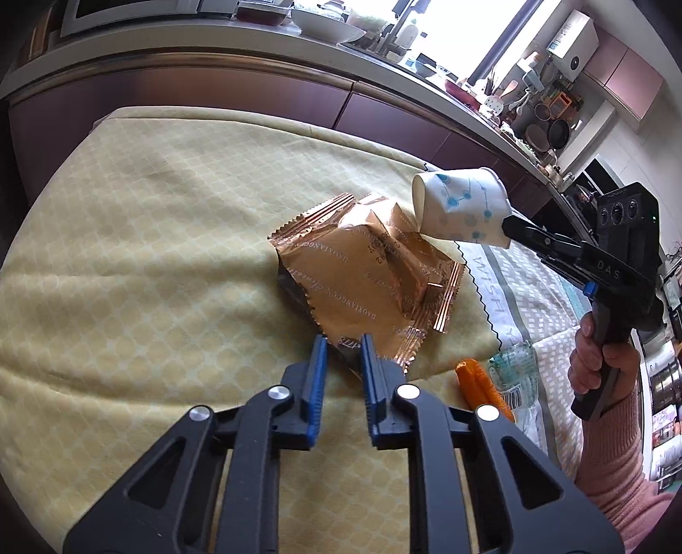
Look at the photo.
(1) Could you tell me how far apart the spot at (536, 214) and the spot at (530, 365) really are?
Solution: 1.513 m
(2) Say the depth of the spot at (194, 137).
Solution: 0.171 m
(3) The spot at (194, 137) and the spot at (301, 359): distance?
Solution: 0.194 m
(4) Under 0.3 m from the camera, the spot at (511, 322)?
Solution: yes
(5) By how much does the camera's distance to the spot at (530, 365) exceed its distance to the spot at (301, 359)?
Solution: 0.046 m
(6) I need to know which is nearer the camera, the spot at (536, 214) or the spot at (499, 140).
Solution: the spot at (499, 140)
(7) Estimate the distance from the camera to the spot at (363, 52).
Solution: 0.680 m
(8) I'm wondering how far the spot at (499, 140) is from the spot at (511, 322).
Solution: 0.788 m
